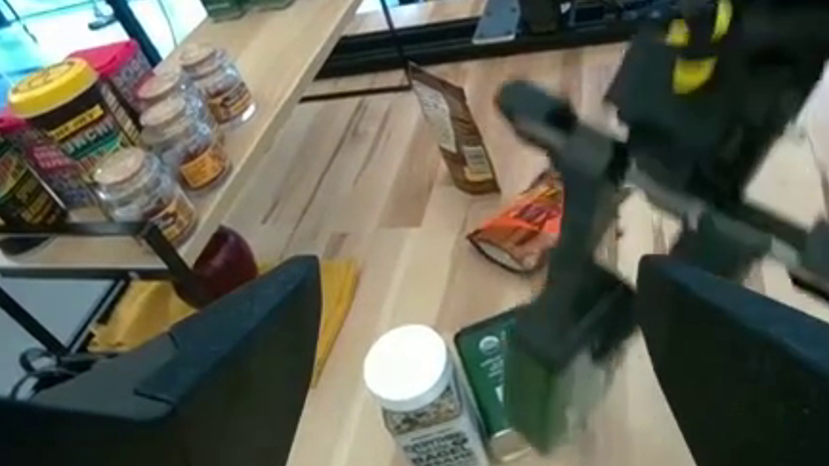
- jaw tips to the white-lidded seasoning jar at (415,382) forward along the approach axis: 162 mm
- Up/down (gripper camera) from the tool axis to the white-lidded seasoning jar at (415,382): Down
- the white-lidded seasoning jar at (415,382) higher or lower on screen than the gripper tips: Lower
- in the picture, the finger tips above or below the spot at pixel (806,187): Below
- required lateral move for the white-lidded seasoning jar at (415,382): Left
